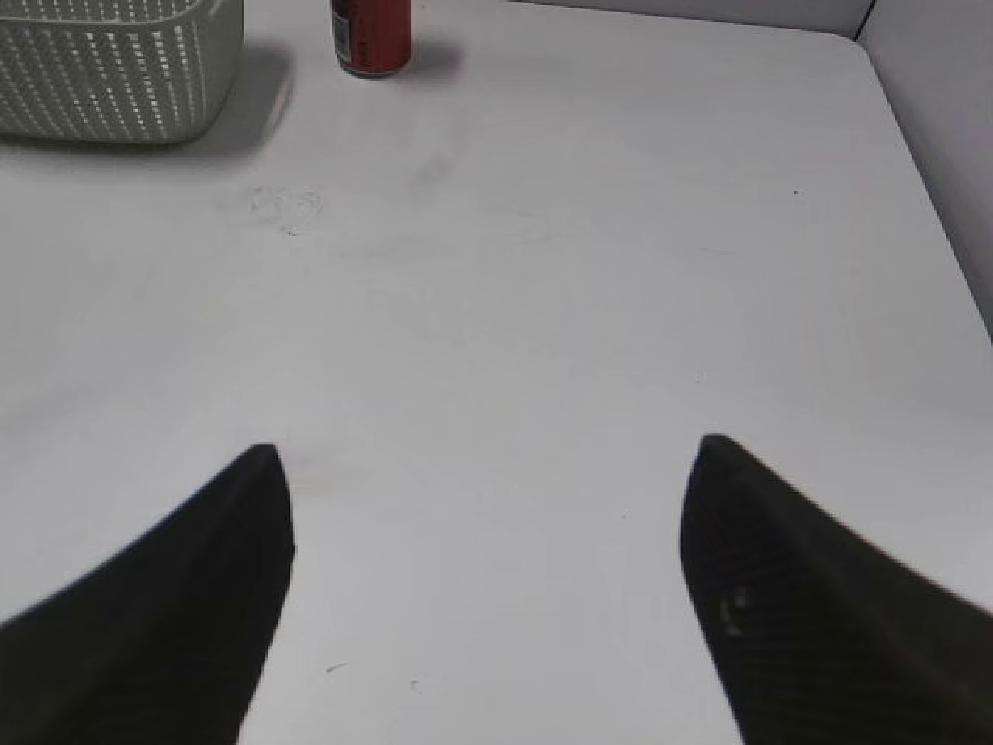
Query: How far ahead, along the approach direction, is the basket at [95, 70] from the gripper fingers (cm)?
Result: 35.2 centimetres.
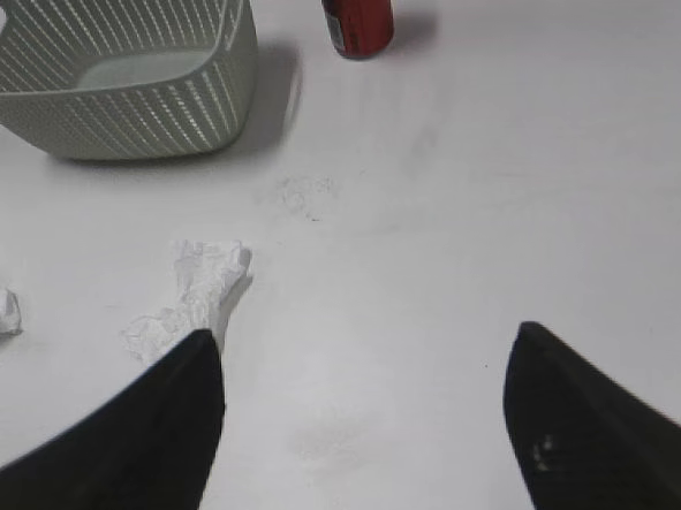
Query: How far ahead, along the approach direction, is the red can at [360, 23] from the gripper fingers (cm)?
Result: 38.7 centimetres.
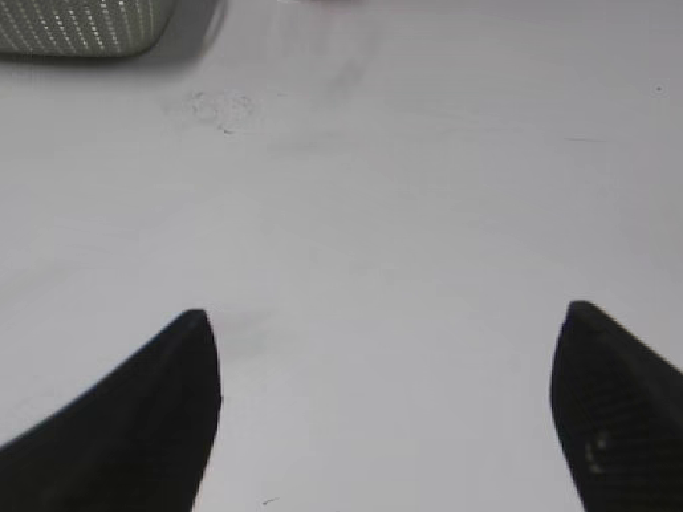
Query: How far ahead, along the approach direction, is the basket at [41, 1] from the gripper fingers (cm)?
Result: 35.5 centimetres.
